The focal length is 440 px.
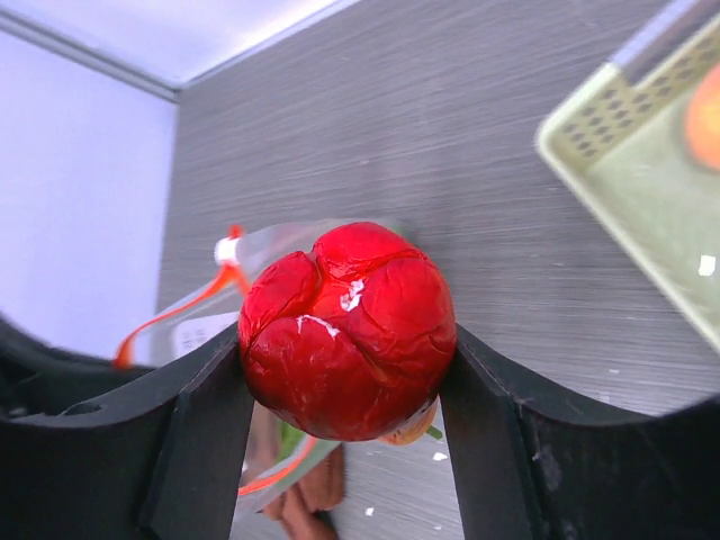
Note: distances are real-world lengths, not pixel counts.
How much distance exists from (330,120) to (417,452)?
400 millimetres

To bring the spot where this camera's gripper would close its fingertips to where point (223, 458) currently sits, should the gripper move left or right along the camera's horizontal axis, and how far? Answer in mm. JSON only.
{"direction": "left", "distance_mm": 29}

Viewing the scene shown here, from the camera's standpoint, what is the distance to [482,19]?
1.418 feet

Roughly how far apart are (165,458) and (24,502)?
28mm

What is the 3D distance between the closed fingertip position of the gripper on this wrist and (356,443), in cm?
36.3

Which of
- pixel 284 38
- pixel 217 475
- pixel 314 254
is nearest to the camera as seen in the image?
pixel 217 475

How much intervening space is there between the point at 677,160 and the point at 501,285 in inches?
6.18

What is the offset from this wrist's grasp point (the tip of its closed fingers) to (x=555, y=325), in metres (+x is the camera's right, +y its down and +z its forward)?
(0.165, 0.023, 0.207)

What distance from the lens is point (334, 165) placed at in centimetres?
54.1

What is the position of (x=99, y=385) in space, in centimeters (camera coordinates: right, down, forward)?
(-15.2, 6.6, 26.2)

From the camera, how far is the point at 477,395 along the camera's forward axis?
0.324 feet

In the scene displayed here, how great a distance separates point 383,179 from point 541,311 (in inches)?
8.71

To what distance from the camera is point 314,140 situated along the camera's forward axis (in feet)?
1.872

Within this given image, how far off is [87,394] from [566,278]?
35.0cm

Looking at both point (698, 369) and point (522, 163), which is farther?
point (522, 163)

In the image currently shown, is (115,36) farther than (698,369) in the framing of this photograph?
Yes

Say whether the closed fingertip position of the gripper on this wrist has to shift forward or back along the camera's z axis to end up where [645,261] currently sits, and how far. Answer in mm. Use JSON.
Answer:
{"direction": "forward", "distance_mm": 102}

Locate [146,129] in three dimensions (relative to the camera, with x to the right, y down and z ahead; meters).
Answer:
(-0.390, -0.273, 0.825)

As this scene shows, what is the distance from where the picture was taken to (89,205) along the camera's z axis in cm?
75.4

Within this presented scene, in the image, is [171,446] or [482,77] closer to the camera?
[171,446]

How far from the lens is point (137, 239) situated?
817 mm

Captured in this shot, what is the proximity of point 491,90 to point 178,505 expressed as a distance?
1.419ft

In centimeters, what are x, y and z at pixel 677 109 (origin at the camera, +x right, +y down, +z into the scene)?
(23.5, -12.0, 31.7)

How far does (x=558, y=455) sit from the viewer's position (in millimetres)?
60

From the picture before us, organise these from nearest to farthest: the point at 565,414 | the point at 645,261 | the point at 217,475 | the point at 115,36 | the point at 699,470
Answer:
1. the point at 699,470
2. the point at 565,414
3. the point at 217,475
4. the point at 645,261
5. the point at 115,36

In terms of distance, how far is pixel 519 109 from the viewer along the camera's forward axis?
39.7 centimetres

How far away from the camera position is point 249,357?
113 mm
